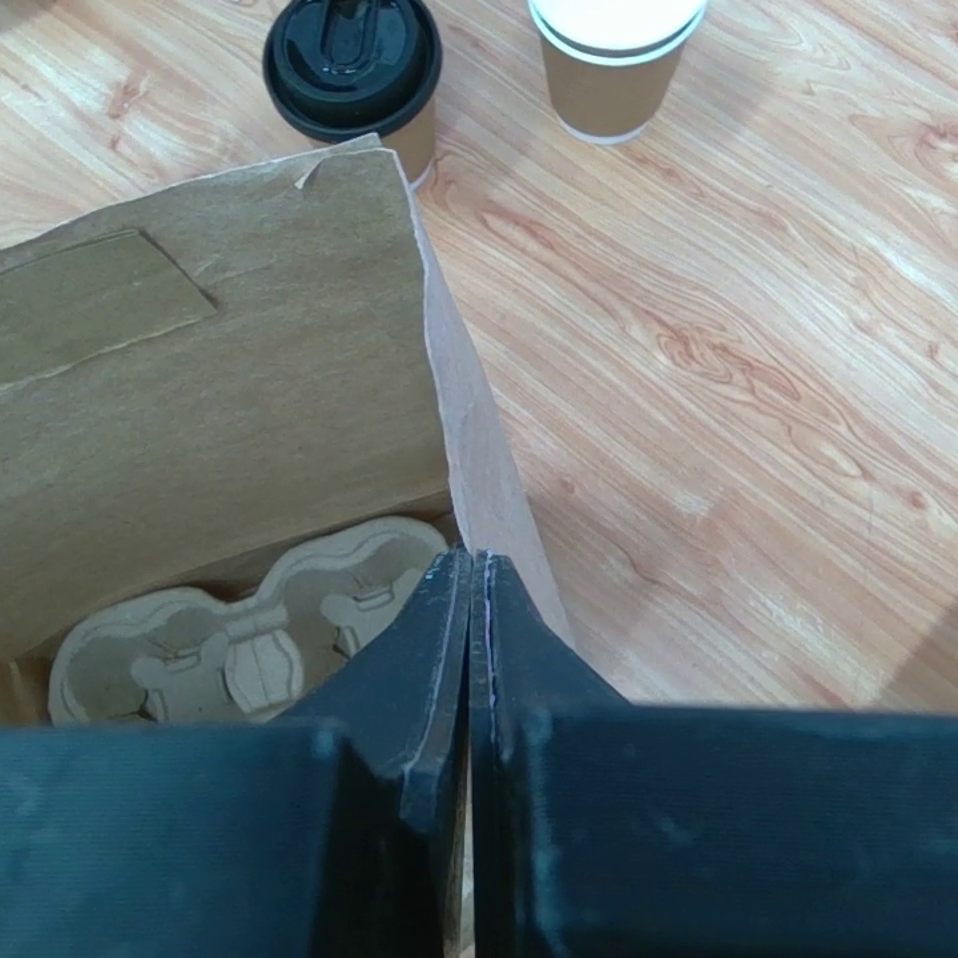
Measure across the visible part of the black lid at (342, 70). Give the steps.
Physical size: about 8.7 cm
Endpoints: (264, 70), (439, 70)
Size in the image = 439 - 264 = 175 px
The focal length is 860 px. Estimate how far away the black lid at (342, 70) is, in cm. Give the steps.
Distance = focal length * physical size / size in the image = 860 * 8.7 / 175 = 42.8 cm
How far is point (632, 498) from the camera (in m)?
0.46
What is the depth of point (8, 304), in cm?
18.6
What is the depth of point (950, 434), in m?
0.46
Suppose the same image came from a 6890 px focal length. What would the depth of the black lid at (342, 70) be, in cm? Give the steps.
Distance = focal length * physical size / size in the image = 6890 * 8.7 / 175 = 342.5 cm
